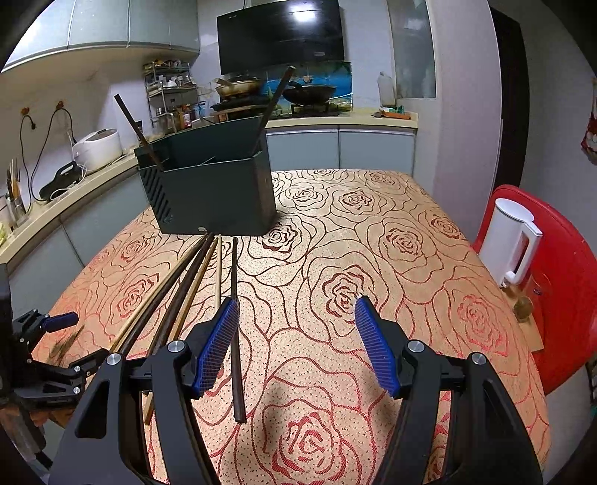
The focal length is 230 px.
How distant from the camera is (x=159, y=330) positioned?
0.191m

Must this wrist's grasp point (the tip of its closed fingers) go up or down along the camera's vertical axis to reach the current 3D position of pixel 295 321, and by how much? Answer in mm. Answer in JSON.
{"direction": "down", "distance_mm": 33}

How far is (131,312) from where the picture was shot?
21.5 cm

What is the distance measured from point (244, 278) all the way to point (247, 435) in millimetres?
172

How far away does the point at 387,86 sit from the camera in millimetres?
1129

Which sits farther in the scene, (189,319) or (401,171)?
(401,171)

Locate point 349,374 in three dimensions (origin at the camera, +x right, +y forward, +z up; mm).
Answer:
(40, 154, -99)

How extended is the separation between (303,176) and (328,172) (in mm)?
62

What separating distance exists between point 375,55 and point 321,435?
1.776 m

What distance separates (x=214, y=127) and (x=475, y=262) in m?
0.402

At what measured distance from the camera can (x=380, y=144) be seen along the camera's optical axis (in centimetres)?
97.8

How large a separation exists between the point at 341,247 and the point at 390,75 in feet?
5.071

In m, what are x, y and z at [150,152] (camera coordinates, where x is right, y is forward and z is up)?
(-0.212, 0.265, 0.134)

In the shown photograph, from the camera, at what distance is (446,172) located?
0.732m

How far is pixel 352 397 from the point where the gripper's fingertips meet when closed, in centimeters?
8.5

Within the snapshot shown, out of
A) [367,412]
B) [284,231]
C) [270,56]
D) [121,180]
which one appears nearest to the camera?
[367,412]

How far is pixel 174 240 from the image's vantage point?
0.340m

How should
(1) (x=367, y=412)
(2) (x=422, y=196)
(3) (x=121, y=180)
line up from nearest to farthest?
(1) (x=367, y=412) → (2) (x=422, y=196) → (3) (x=121, y=180)

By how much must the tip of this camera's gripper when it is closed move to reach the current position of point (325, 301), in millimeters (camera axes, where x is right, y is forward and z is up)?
(28, 91, -19)

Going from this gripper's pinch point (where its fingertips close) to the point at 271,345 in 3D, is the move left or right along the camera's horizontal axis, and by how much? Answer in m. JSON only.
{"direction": "left", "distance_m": 0.023}

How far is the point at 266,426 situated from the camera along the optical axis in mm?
123

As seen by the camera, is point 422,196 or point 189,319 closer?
point 189,319

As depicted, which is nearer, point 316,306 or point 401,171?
point 316,306

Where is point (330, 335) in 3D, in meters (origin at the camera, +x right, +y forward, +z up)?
(0.029, 0.186, -0.078)

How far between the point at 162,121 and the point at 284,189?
130.0 centimetres

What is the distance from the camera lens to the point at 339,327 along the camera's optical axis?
19.3 cm

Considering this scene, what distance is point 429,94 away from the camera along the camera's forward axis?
0.680m
